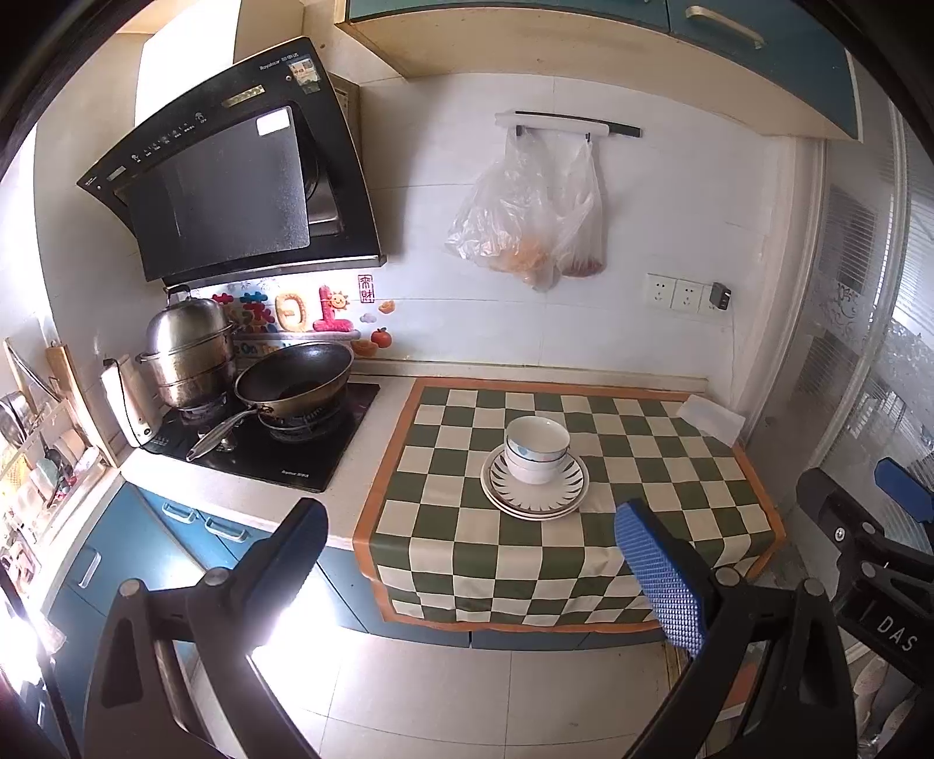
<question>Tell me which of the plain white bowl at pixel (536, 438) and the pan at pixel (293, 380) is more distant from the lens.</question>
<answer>The pan.</answer>
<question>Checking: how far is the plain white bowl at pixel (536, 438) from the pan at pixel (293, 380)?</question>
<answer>Roughly 64.2cm.</answer>
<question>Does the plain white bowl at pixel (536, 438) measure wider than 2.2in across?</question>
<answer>Yes.</answer>
